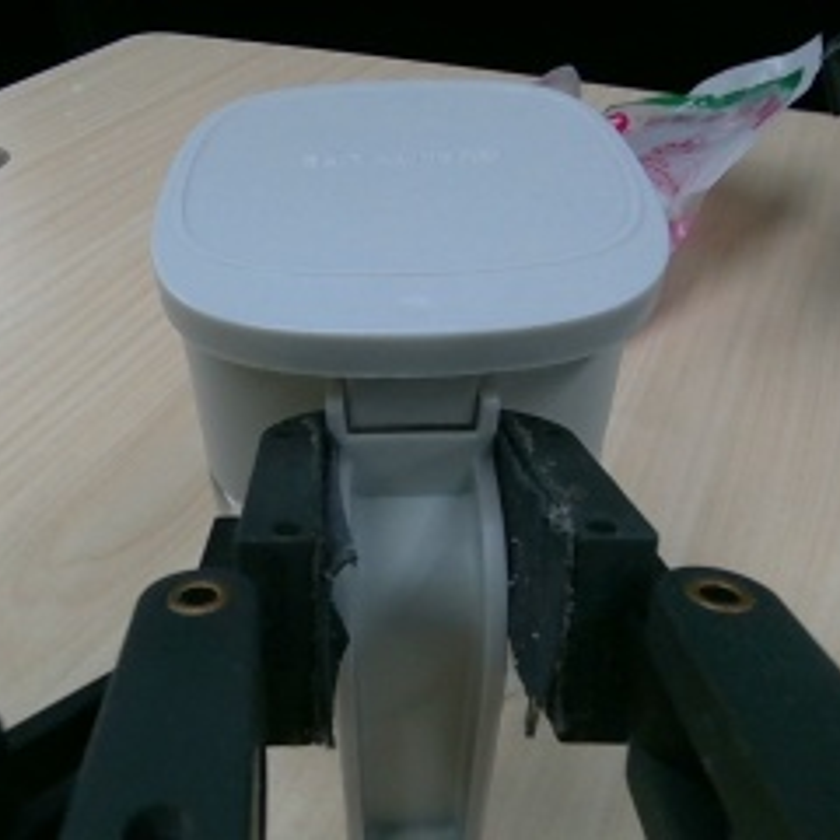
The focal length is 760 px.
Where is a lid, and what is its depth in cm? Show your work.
Position in the image: (407, 225)
Opposite edges: (155, 229), (666, 229)
Apparent size = 666 − 155 = 511 px
Real size ≈ 6.4 cm
Depth = focal length × real size / apparent size = 760 × 6.4 / 511 = 9.5 cm
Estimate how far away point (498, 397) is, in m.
0.09
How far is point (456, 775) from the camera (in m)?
0.10
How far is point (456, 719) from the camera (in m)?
0.10
